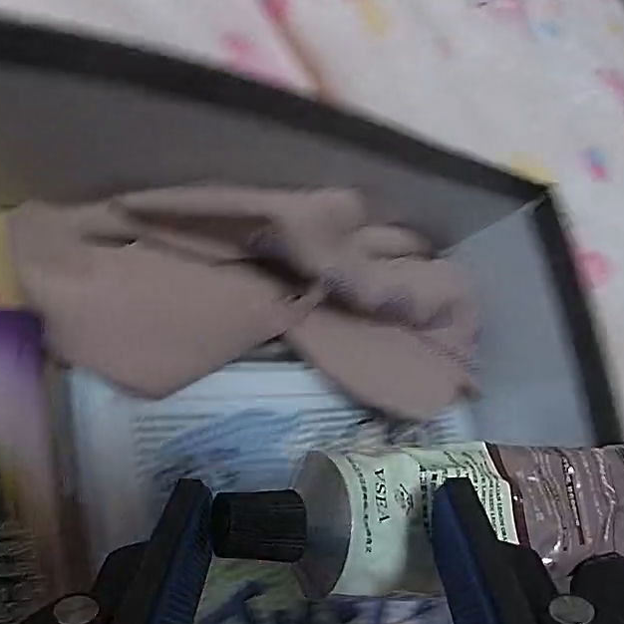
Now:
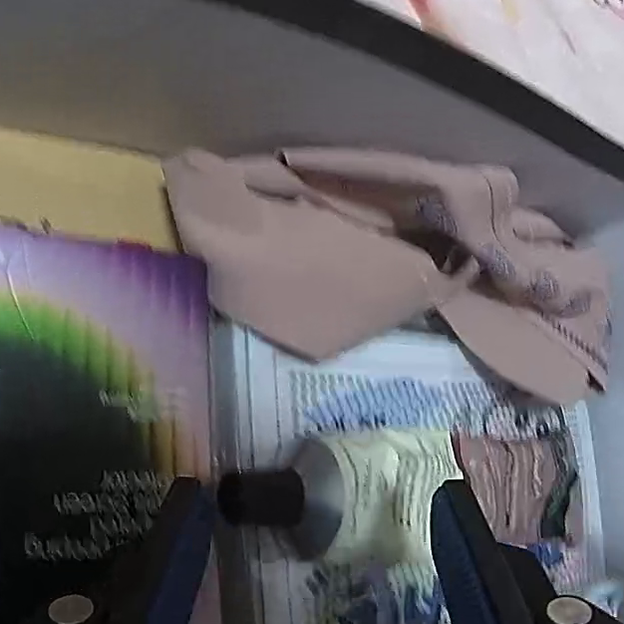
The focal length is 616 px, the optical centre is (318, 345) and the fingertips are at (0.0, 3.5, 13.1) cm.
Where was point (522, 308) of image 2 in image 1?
[382, 324]
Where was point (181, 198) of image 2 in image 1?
[21, 253]
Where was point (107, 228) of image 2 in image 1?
out of view
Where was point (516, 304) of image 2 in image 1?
[374, 321]
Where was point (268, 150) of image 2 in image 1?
[107, 196]
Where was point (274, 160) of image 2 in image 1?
[112, 206]
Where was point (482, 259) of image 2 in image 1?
[328, 283]
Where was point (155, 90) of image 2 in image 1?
out of view
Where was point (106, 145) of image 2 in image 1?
out of view
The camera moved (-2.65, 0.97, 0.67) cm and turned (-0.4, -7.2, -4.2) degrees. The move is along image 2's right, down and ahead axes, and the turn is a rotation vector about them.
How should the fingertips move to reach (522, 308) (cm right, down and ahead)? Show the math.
In image 1: (382, 324)
Lens distortion: too large to triangulate
Depth: about 22.3 cm
Right of the camera: about 7.7 cm
Down from the camera: about -1.4 cm
From the fingertips = (right, down, depth) - fingertips = (7.7, -1.4, 22.3) - (0.0, 3.5, 13.1) = (7.7, -4.9, 9.2) cm
Between the fingers? no
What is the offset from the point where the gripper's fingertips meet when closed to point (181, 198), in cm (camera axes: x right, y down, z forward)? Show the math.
In image 1: (21, 253)
Lens distortion: too large to triangulate
Depth: about 17.7 cm
Right of the camera: about -4.1 cm
Down from the camera: about -4.4 cm
From the fingertips = (right, down, depth) - fingertips = (-4.1, -4.4, 17.7) - (0.0, 3.5, 13.1) = (-4.1, -7.9, 4.6) cm
Between the fingers? no
